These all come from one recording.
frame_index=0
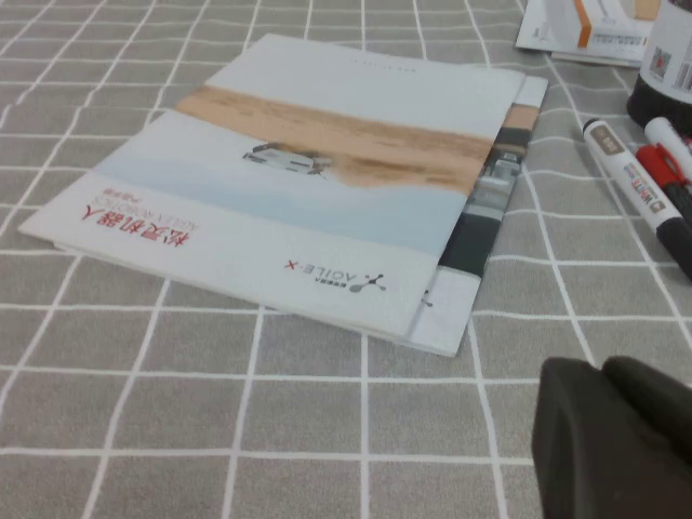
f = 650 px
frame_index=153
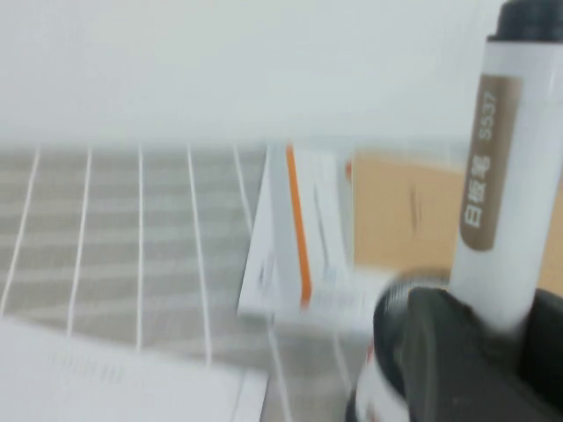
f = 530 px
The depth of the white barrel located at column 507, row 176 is 9.9 centimetres.
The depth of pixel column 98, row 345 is 39.9 centimetres.
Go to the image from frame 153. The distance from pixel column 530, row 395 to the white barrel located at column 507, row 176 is 4.5 centimetres.
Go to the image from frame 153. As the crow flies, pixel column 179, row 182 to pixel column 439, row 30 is 30.5 centimetres.
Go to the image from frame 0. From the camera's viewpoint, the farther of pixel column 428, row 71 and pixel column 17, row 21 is pixel column 17, row 21.
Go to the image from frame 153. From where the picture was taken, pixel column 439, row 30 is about 53.6 centimetres away.
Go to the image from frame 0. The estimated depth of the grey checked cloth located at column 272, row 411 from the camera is 26.9 centimetres.
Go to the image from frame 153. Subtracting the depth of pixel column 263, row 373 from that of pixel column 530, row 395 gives -32.9 centimetres.
